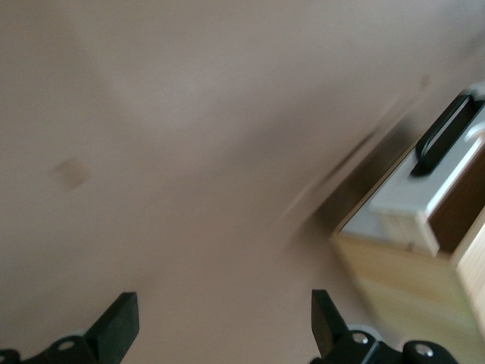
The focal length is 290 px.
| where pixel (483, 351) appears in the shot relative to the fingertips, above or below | Below |
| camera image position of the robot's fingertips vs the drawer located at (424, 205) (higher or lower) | Lower |
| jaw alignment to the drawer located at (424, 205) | Right by 22.3 centimetres / up by 2.3 centimetres |
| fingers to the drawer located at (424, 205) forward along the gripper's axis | 18.4 centimetres |
